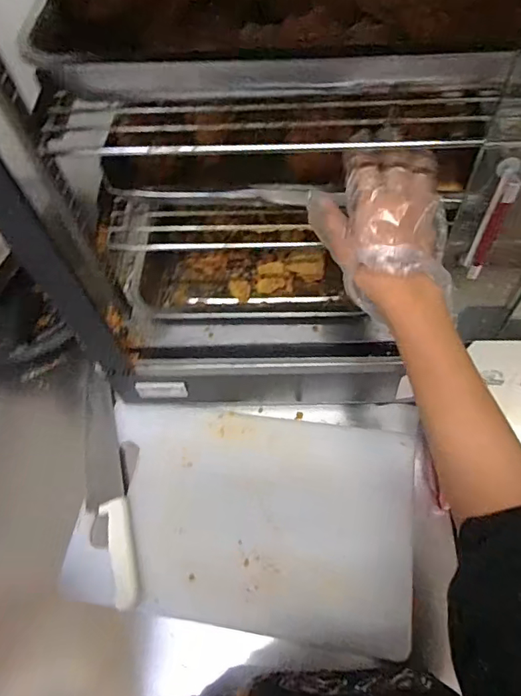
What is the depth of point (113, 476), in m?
0.639
